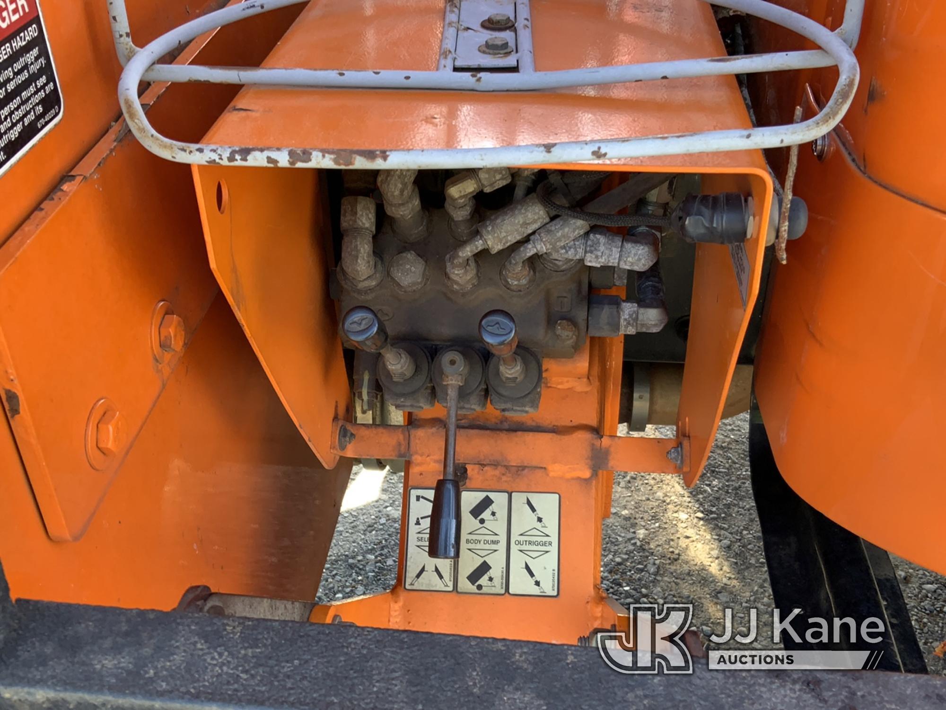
The hydraulic fitting at (359, 243) — how long is it?
Answer: Estimated 0.080 m.
need width of the hydraulic fitting at (359, 243)
Answer: Somewhere near 0.027 m.
what's the real distance the orange steel bracket at (722, 314) to the hydraulic control lever at (448, 481)
Answer: Just about 0.270 m.
